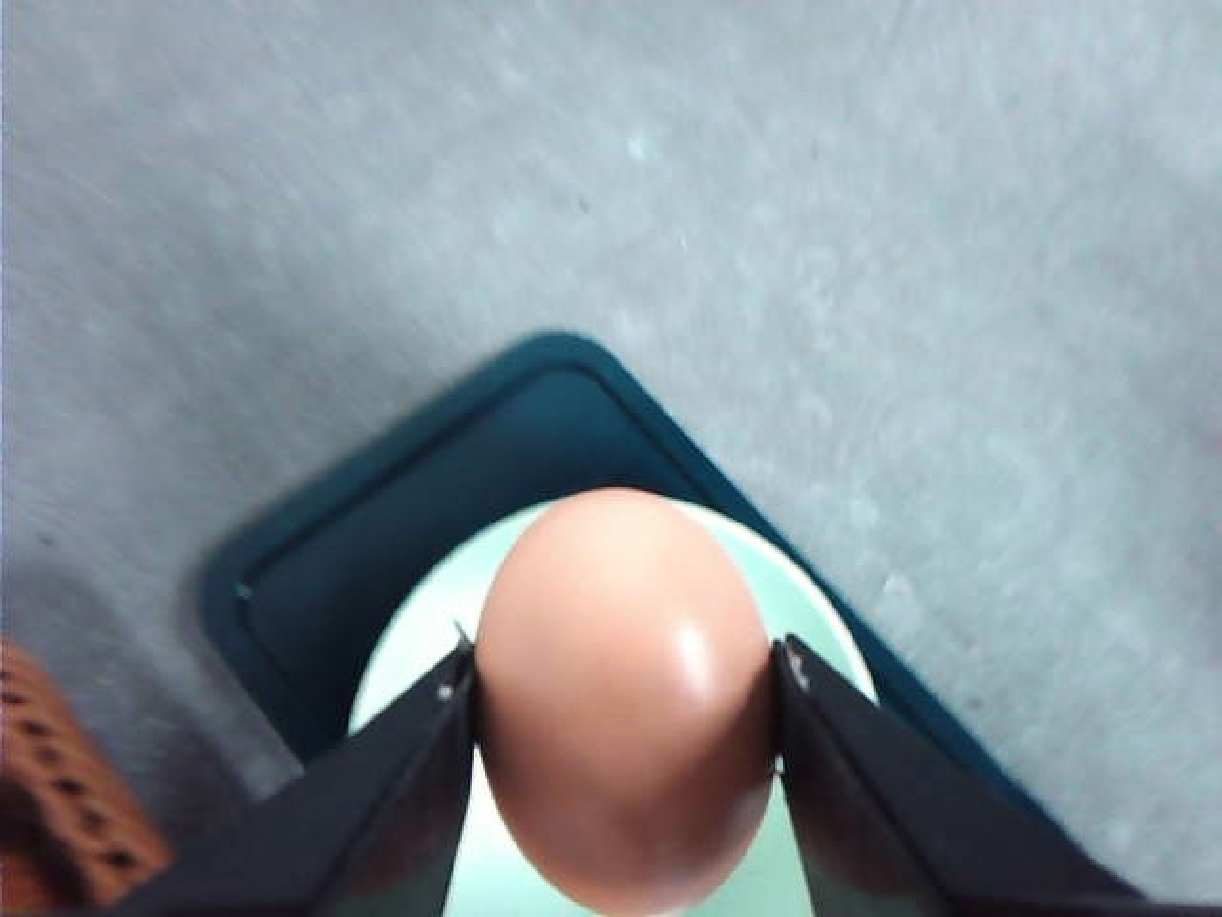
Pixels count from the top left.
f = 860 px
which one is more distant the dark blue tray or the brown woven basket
The dark blue tray
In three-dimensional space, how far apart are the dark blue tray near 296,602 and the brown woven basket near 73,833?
93 mm
